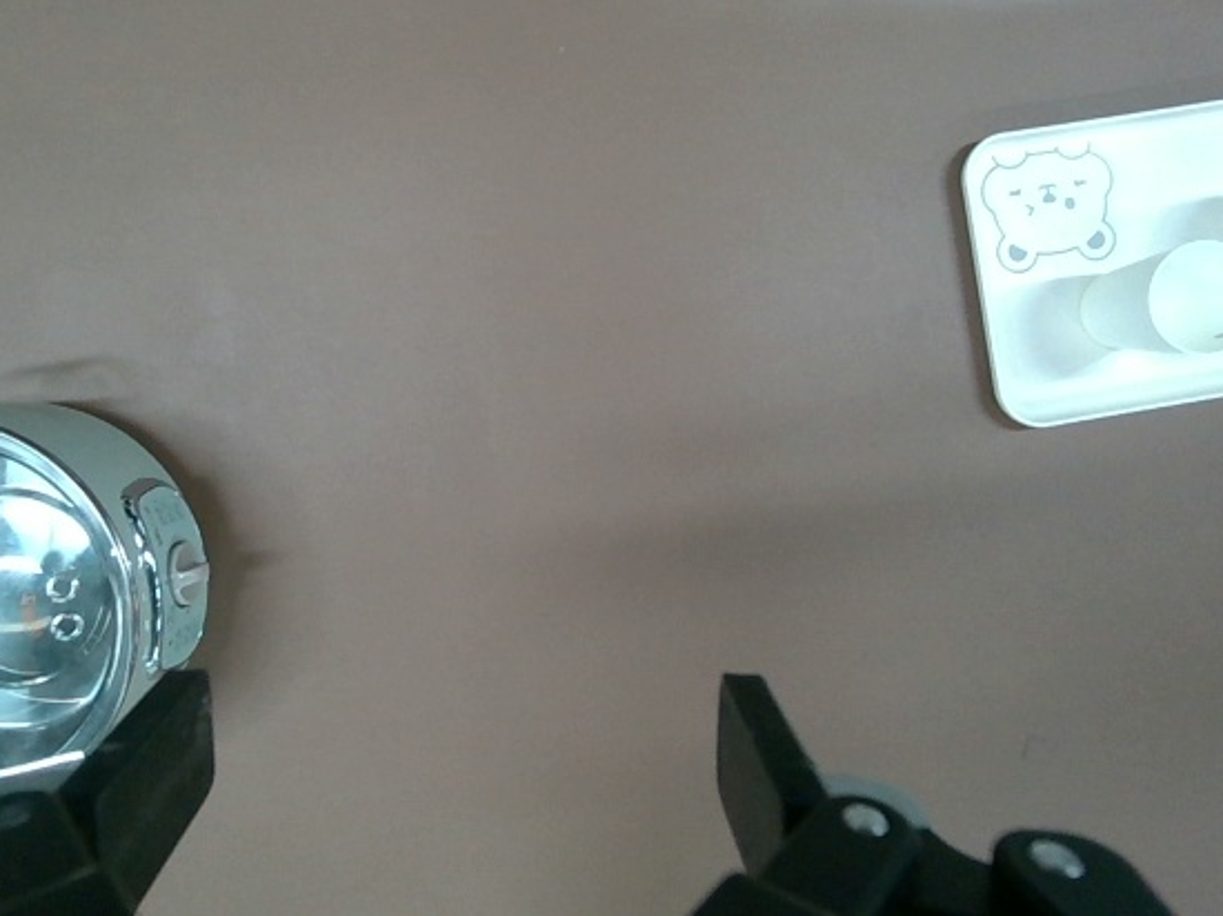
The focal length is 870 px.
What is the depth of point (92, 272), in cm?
62.3
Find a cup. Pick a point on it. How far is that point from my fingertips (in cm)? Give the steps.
Where the fingertips would meet: pixel (464, 720), depth ≈ 16.4 cm
Cup: pixel (1157, 305), depth ≈ 56.1 cm
Ahead = object depth − fingertip depth = 56.1 − 16.4 = 39.7 cm
Right of the fingertips ≈ 43.0 cm
Down from the fingertips ≈ -12.0 cm
Distance = √(ahead² + right² + down²) = √(39.7² + 43.0² + (-12.0)²) = 59.7 cm
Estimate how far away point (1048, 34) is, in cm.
64.9
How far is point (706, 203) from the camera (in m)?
0.639
